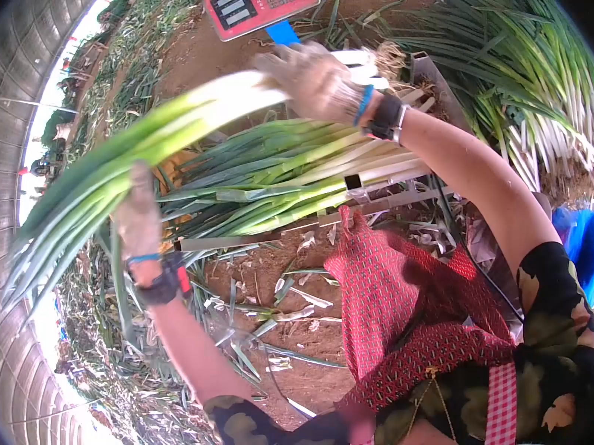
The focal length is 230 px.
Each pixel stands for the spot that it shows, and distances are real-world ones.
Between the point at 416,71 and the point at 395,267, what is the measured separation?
48.5 cm

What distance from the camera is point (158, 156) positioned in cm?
22.2

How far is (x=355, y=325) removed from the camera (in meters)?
0.419

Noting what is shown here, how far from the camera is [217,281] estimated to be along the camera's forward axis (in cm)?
111.0

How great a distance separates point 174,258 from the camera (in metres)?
0.303

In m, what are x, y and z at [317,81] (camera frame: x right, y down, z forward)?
(0.026, -0.163, 0.227)

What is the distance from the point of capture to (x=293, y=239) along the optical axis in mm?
951

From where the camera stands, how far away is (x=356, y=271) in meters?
0.401

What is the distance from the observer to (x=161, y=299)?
24.0cm

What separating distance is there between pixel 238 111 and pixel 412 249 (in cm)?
60.1

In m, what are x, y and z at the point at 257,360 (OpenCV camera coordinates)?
(-0.197, 0.708, 1.004)

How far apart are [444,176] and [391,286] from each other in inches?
9.47

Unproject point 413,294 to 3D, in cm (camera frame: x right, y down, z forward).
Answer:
(23.6, 14.5, 40.1)

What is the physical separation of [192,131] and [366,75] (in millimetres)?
293

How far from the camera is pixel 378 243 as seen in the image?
40.6 centimetres

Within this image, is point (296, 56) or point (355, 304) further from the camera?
point (355, 304)

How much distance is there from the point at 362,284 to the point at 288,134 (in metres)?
0.444

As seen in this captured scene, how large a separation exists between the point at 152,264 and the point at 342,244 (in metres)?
0.328

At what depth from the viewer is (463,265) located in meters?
0.524
